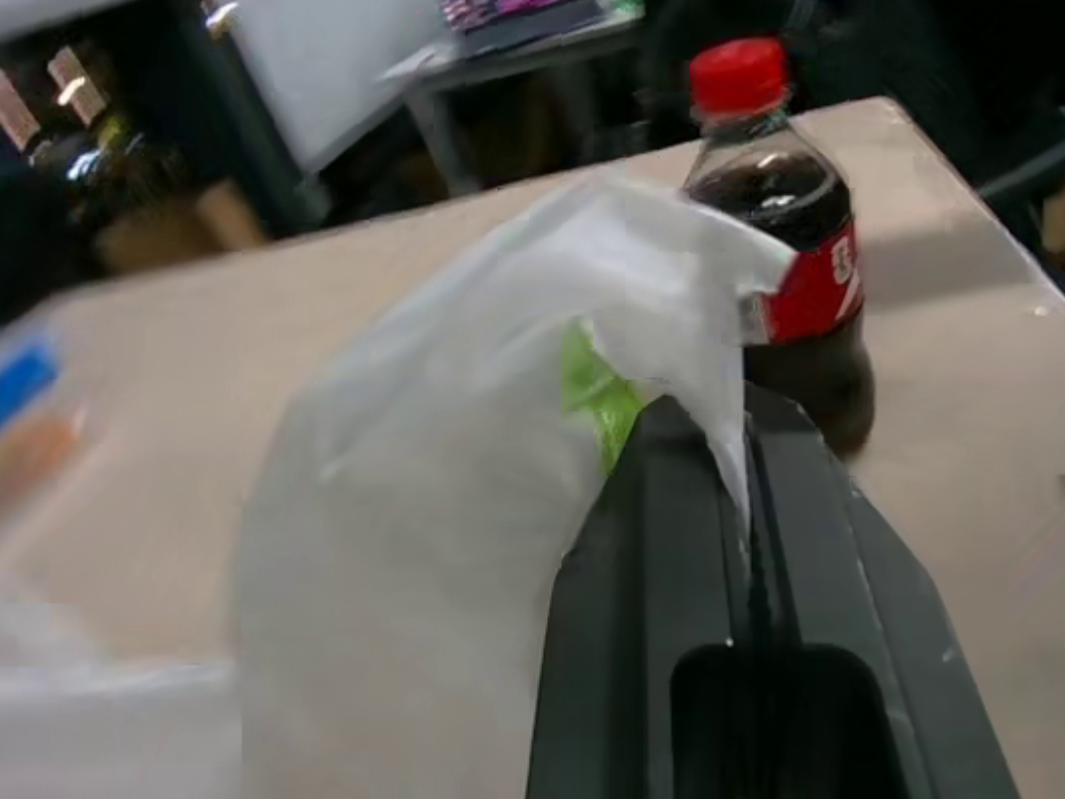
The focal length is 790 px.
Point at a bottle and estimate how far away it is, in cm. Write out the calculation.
Pixel: (760, 172)
Endpoints: (719, 46), (853, 452)
Apparent span = √((853 - 719)² + (452 - 46)²) = 428 px
True span ≈ 15.6 cm
Depth = focal length · true span / apparent span = 790 · 15.6 / 428 = 28.8 cm
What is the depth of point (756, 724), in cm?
6.3
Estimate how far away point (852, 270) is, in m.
0.282
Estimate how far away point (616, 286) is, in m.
0.087
